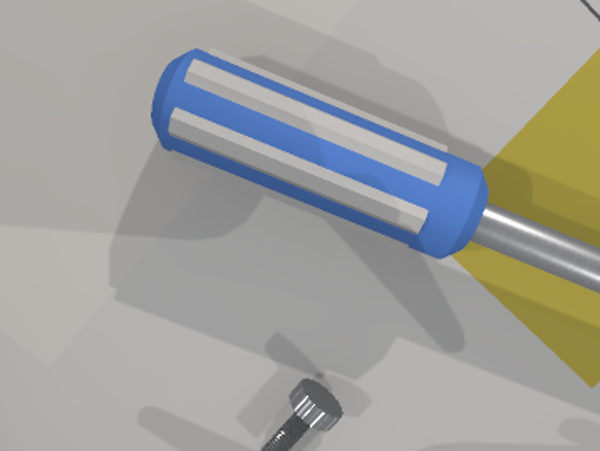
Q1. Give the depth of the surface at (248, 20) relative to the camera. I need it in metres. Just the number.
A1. 0.121

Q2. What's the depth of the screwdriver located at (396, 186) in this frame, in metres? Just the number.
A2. 0.102

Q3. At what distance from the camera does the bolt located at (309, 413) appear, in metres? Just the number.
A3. 0.119

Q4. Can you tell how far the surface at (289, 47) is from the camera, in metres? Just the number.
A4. 0.121

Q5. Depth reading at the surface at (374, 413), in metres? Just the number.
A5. 0.130

